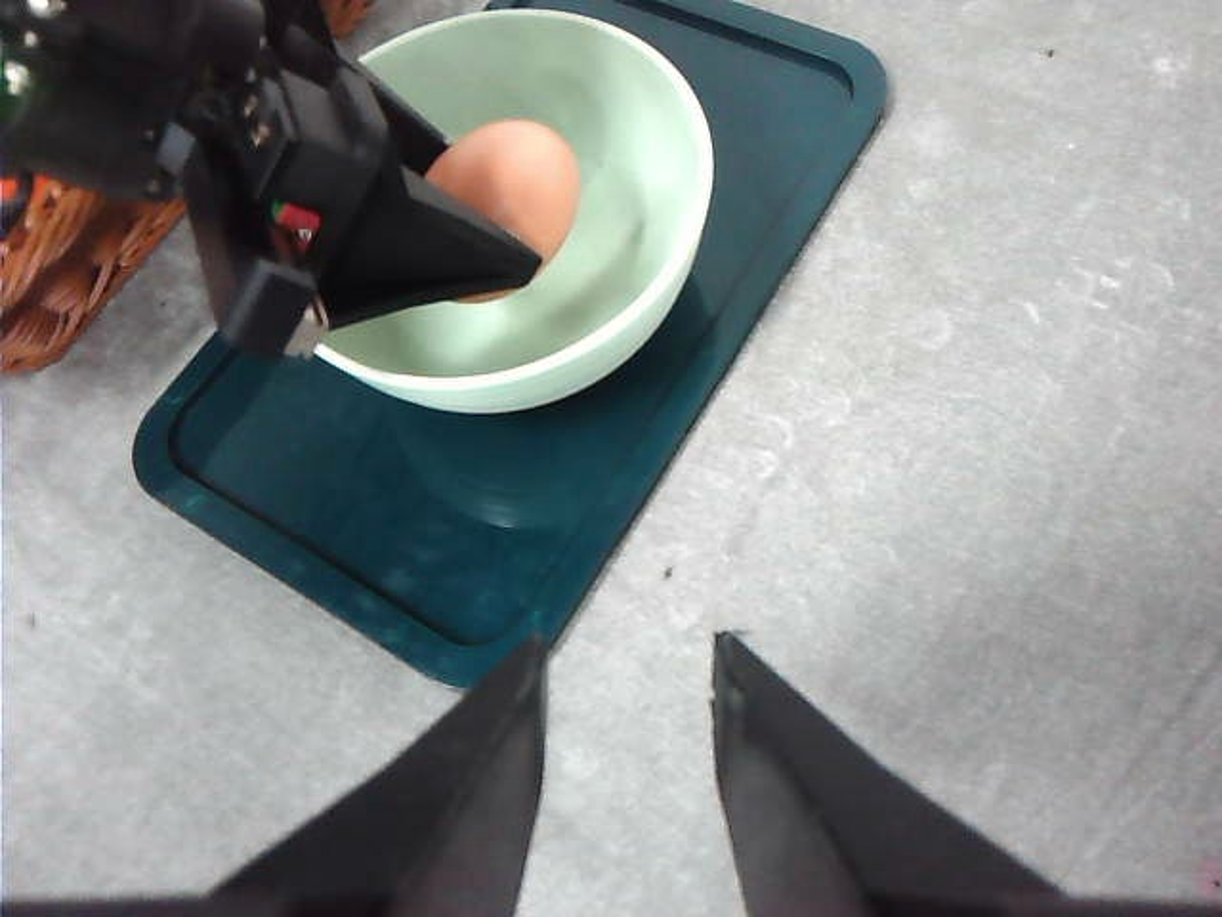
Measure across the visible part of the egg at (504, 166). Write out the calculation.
Physical size ≈ 3.7 cm
Endpoints: (466, 136), (573, 219)
Size in pixels = sqrt((573 - 466)^2 + (219 - 136)^2) = 135 px
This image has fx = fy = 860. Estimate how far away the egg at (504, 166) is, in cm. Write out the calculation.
Distance = focal length * physical size / size in pixels = 860 * 3.7 / 135 = 23.6 cm
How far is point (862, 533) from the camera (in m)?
0.26
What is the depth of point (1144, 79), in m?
0.31
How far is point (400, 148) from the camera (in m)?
0.24
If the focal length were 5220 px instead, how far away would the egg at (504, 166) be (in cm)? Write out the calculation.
Distance = focal length * physical size / size in pixels = 5220 * 3.7 / 135 = 143.1 cm
